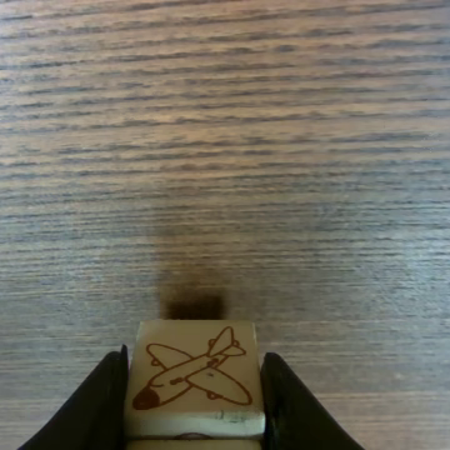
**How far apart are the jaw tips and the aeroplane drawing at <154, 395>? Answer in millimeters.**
16 mm

